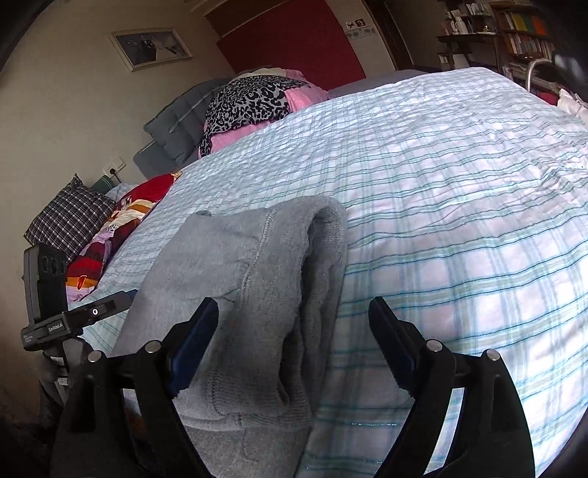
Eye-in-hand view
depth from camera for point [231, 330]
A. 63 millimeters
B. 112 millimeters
B
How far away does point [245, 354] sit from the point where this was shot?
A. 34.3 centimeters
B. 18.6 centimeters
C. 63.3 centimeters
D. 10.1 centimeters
D
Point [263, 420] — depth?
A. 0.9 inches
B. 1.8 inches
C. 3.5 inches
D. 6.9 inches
C
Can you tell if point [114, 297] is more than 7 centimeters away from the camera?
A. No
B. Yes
B
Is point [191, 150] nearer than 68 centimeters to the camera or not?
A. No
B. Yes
A
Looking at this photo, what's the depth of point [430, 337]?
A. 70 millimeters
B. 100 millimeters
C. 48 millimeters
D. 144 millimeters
B
